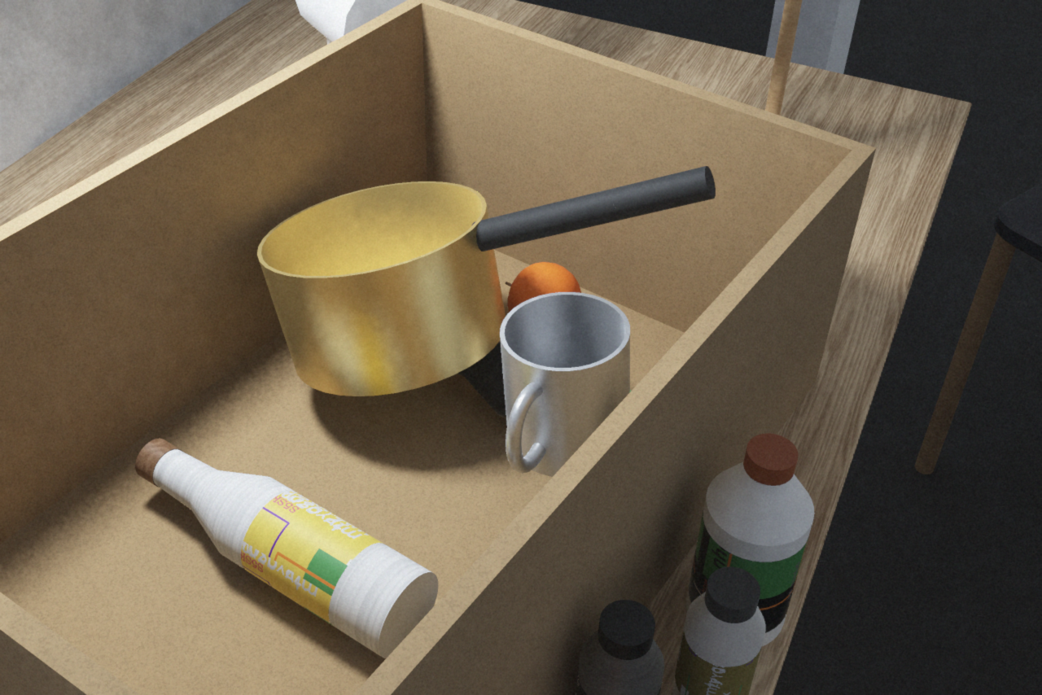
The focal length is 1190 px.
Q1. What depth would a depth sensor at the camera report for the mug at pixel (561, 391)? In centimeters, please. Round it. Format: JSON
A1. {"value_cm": 75}

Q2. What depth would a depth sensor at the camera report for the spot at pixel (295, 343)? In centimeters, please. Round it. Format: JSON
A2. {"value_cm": 86}

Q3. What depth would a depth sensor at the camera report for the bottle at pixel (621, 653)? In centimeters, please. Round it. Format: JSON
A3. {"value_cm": 64}

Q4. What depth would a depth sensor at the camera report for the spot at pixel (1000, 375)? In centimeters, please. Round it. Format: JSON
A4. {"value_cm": 196}

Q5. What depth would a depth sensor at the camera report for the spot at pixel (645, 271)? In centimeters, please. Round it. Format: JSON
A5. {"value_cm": 99}

